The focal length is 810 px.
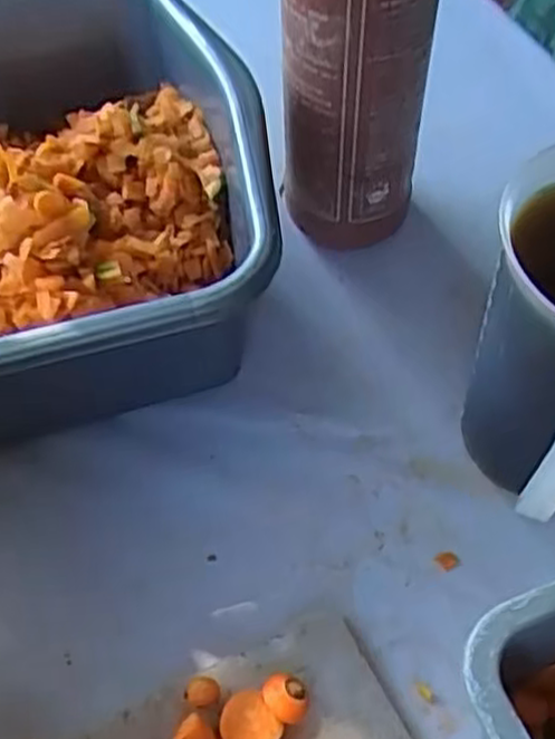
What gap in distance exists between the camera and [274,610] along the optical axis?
40.1cm

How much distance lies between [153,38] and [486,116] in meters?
0.232

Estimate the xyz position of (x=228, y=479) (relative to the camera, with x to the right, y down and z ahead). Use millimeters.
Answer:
(-28, 63, 455)

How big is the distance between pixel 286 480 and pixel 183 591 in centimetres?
8.4

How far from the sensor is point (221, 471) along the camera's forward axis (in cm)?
45.7

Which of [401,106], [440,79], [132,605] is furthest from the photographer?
[440,79]

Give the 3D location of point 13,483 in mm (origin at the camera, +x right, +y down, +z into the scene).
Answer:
(-145, 65, 450)

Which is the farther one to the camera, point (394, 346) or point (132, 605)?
point (394, 346)

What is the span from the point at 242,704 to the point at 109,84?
403 millimetres

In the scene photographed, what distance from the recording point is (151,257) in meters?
0.449

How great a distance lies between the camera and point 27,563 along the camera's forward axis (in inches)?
16.67

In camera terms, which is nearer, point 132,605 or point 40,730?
point 40,730

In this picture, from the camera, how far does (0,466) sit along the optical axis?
1.492 feet

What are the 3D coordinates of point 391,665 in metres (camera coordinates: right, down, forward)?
(0.056, 0.147, 0.383)

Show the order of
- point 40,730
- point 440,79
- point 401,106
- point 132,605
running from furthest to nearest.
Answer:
point 440,79 > point 401,106 > point 132,605 > point 40,730

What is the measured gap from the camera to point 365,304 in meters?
0.516

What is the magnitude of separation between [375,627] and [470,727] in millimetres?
66

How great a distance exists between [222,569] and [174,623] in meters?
0.037

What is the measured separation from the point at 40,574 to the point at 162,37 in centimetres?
31.6

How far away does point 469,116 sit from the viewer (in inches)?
22.50

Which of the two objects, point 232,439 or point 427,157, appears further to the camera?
point 427,157

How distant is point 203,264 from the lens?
46.4cm

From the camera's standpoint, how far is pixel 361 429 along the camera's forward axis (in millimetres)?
468
